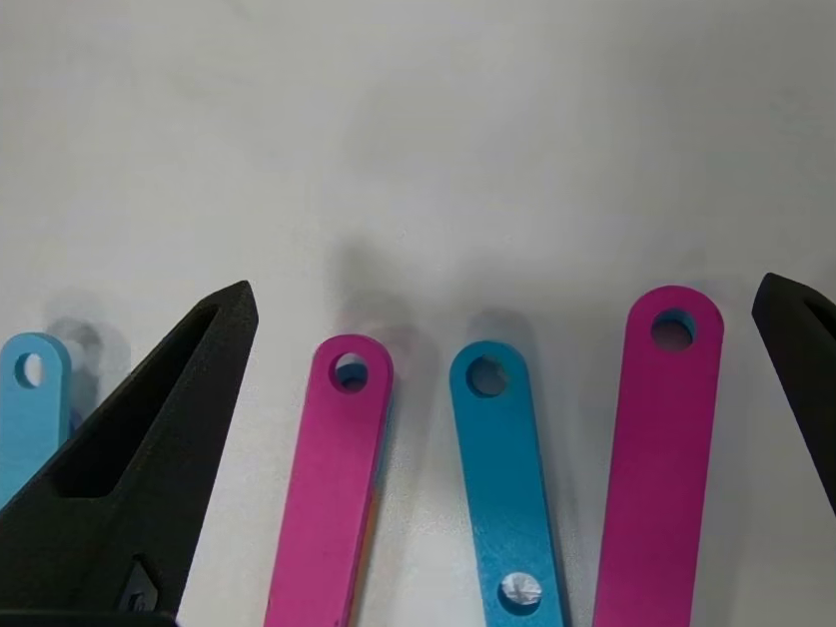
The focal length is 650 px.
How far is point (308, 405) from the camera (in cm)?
15.2
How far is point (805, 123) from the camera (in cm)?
14.2
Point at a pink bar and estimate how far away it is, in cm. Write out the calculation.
Pixel: (665, 377)
Endpoints: (610, 475), (704, 485)
Apparent span = √((704 - 610)² + (485 - 475)²) = 95 px
Real span ≈ 1.9 cm
Distance from the camera = focal length · real span / apparent span = 650 · 1.9 / 95 = 13.0 cm
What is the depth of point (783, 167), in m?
0.143
